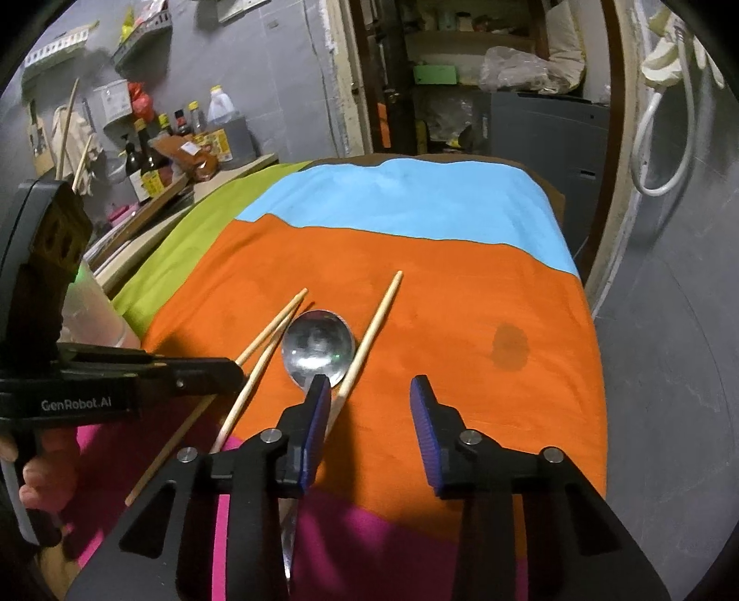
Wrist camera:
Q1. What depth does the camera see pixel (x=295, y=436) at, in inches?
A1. 3.0 in

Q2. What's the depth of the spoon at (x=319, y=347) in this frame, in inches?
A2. 5.8 in

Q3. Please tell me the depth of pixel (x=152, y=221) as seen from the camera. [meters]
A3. 0.430 m

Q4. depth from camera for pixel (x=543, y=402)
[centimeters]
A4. 11.6 cm

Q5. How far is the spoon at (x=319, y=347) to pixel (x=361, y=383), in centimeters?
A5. 2.9 cm

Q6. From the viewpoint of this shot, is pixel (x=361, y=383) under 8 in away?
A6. yes

